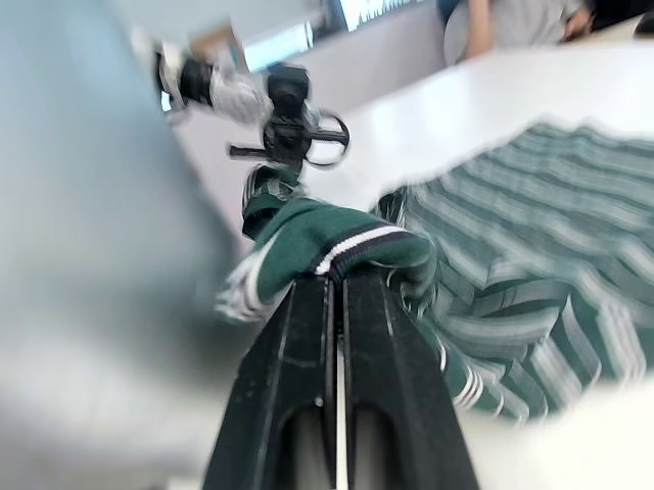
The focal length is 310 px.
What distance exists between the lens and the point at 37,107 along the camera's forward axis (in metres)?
0.131

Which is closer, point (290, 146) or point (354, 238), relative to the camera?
point (354, 238)

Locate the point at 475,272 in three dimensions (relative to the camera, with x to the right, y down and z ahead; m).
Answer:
(0.112, 0.008, 0.236)

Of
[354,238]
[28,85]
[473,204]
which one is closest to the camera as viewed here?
[354,238]

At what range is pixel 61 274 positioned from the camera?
0.410 feet

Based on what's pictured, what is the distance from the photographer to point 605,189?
0.259 metres

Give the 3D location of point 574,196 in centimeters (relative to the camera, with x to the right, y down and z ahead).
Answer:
(21.2, -5.6, 26.7)

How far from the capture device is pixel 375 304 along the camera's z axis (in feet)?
0.225

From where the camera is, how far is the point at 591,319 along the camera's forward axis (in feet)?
0.540

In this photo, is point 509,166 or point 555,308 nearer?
point 555,308

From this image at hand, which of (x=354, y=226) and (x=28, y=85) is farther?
(x=28, y=85)

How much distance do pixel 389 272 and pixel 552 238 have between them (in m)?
0.212

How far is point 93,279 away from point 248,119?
1.138 feet

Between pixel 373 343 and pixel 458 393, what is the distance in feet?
0.404

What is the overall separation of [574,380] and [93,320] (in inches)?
8.88

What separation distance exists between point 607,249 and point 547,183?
117 millimetres

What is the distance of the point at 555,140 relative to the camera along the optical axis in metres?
0.350

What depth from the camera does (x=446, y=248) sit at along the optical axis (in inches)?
10.81

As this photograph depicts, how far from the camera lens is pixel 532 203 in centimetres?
28.3

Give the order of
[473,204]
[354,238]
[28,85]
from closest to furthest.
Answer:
[354,238]
[28,85]
[473,204]

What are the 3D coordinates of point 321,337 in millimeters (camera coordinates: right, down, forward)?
(-1, 15, 63)

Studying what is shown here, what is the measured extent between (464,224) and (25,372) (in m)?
0.312

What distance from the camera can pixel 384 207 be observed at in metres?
0.376
